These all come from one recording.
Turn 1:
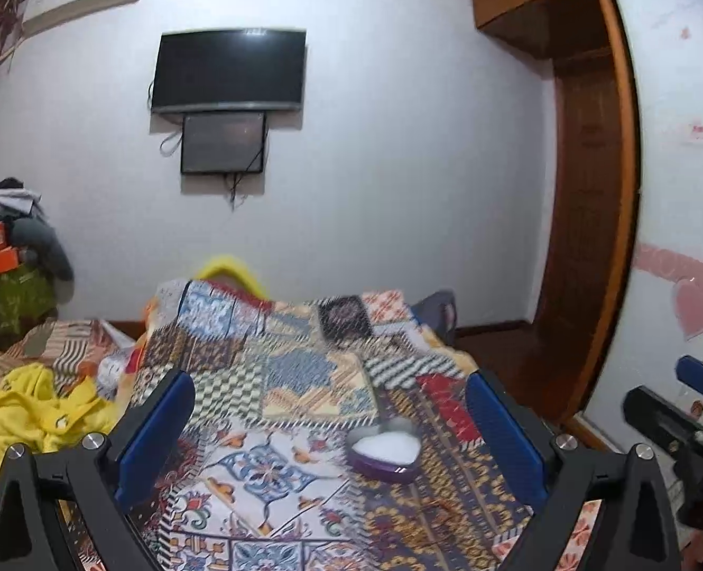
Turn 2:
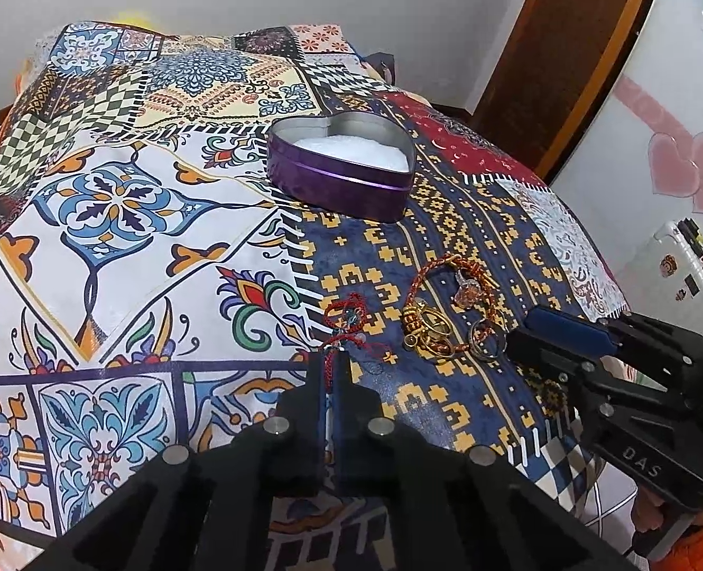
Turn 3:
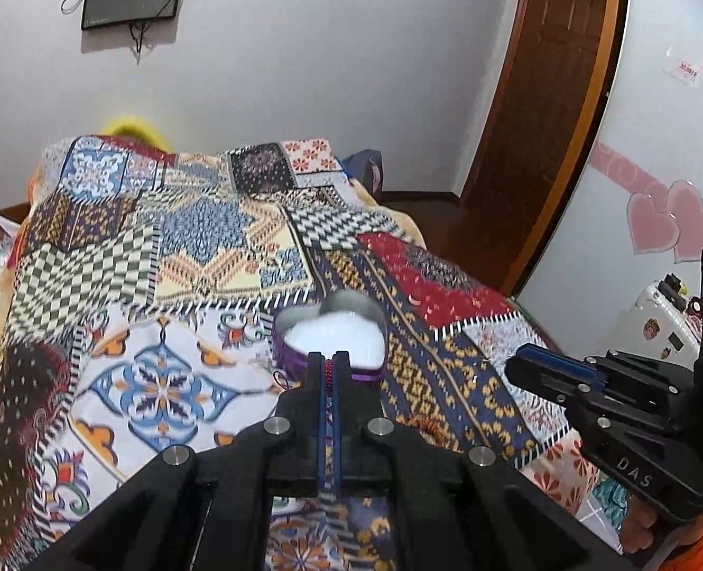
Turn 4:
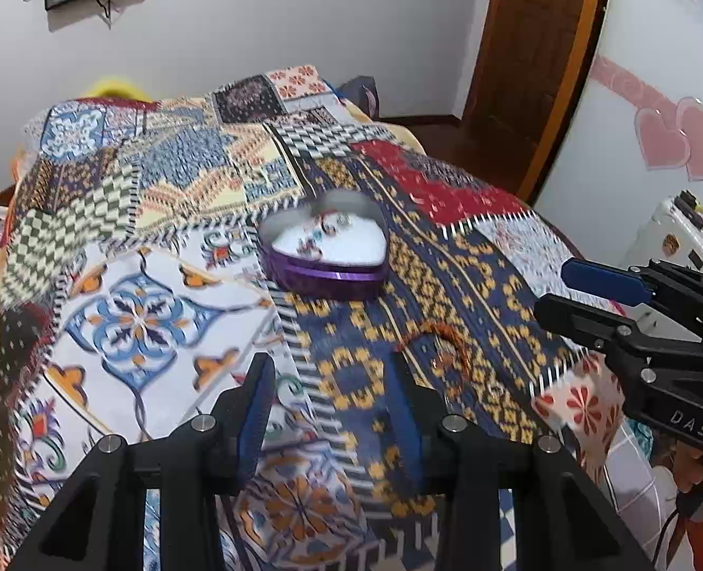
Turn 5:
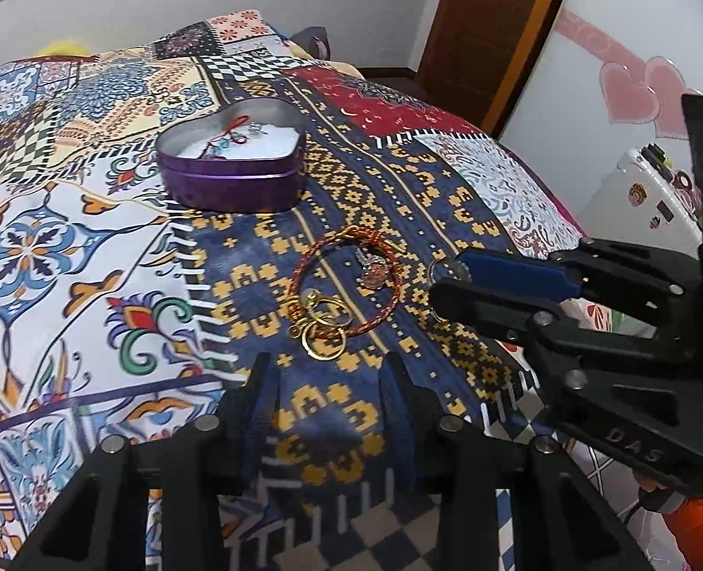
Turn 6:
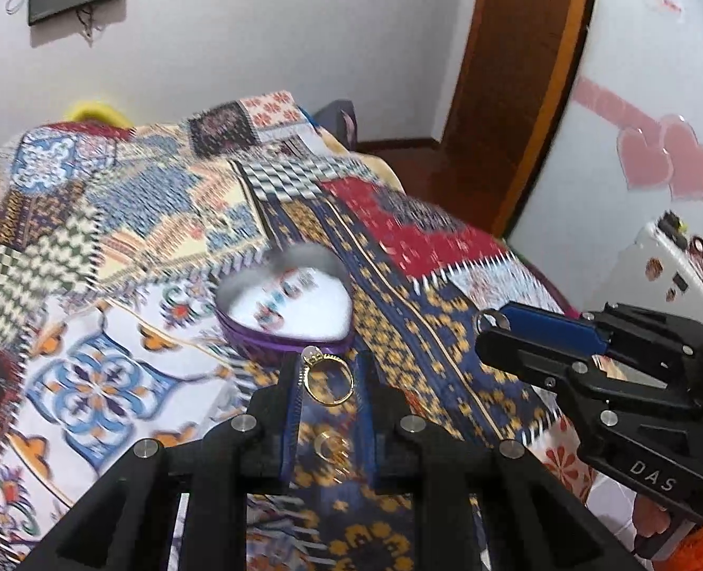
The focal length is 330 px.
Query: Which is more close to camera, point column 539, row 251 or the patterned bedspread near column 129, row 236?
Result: The patterned bedspread near column 129, row 236.
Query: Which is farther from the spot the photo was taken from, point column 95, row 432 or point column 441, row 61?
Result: Point column 441, row 61.
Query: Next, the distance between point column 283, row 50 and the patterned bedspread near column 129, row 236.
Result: ~1.37m.
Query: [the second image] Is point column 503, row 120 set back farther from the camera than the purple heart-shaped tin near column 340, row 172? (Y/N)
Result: Y.
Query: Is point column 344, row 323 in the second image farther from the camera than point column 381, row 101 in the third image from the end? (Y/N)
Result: N.
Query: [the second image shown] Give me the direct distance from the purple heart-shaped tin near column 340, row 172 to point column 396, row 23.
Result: ~1.69m.
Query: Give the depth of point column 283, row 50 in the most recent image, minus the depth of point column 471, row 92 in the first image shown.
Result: -0.43m.
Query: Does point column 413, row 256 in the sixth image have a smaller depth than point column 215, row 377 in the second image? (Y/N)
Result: N.
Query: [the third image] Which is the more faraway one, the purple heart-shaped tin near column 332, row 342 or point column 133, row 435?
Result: The purple heart-shaped tin near column 332, row 342.
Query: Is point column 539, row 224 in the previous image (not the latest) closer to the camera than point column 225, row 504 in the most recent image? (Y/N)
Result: N.
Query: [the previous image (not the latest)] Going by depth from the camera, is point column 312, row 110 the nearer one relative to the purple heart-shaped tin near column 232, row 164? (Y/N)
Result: N.
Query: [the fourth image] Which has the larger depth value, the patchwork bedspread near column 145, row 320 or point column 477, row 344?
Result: Point column 477, row 344.
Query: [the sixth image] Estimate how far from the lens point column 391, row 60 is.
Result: ~1.50m.
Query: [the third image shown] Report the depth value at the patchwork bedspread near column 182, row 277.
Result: ~0.31m.
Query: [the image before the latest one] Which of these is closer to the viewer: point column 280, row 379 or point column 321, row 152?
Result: Point column 280, row 379.
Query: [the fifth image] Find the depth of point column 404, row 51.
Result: ~1.74m.
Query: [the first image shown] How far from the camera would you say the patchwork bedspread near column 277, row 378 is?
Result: ~0.51m.
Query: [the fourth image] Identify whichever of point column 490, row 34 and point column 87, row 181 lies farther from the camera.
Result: Point column 490, row 34.
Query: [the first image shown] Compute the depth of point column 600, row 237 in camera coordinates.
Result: ~1.52m.
